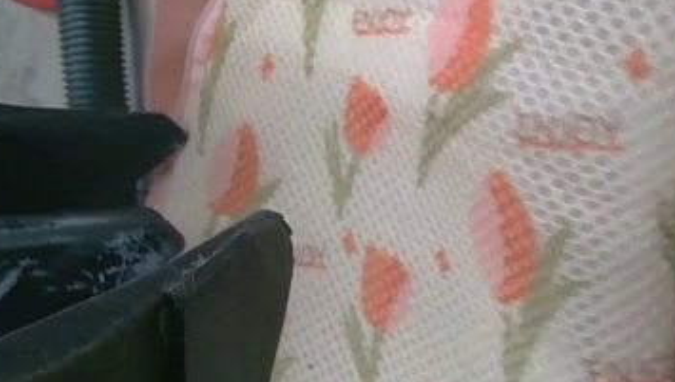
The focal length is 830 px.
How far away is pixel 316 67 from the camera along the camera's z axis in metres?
0.219

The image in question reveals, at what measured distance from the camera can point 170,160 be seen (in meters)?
0.283

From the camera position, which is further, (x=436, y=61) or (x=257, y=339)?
(x=436, y=61)

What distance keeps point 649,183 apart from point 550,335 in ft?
0.130

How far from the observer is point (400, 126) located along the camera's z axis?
19.5 cm

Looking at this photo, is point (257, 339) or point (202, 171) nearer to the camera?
point (257, 339)

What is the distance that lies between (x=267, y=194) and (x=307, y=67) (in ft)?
0.136

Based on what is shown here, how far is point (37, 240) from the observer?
0.703 ft

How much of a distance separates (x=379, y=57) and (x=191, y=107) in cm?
9.2

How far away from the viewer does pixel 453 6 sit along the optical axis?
0.569 feet

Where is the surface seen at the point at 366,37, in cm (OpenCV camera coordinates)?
(0.7, -3.7, 20.1)

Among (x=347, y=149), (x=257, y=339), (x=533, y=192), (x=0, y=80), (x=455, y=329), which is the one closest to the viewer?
(x=257, y=339)

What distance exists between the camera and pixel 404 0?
18.7 centimetres

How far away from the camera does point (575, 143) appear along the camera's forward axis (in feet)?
0.504

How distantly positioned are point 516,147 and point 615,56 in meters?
0.029

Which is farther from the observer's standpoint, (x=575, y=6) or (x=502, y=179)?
(x=502, y=179)

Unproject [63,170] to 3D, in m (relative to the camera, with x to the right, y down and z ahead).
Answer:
(-0.081, -0.007, 0.274)

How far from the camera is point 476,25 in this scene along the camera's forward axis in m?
0.168

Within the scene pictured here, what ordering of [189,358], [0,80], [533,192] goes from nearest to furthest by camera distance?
1. [189,358]
2. [533,192]
3. [0,80]

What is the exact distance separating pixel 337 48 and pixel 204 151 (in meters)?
0.070

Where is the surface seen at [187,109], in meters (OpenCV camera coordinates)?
(-0.045, -0.026, 0.274)

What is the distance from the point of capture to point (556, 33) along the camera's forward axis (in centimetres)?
15.1

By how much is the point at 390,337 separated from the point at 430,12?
8.4 cm
